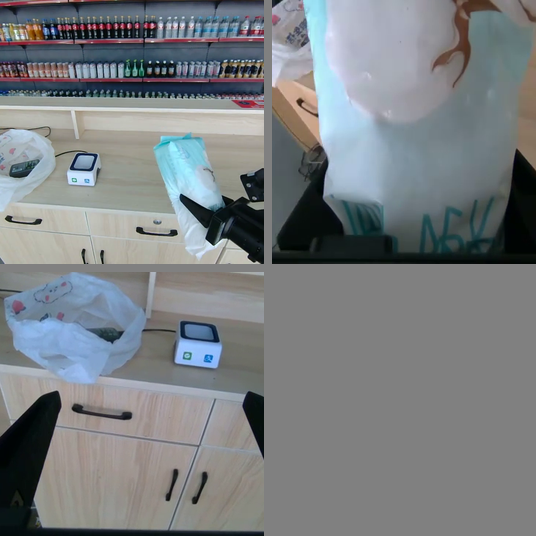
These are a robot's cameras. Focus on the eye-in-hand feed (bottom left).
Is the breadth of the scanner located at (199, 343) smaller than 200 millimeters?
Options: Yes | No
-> Yes
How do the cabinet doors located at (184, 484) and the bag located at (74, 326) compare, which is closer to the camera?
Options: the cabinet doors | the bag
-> the bag
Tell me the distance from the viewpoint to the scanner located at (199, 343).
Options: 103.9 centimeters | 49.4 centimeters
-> 49.4 centimeters
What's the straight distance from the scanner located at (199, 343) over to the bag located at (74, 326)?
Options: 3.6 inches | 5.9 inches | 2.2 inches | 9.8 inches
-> 9.8 inches
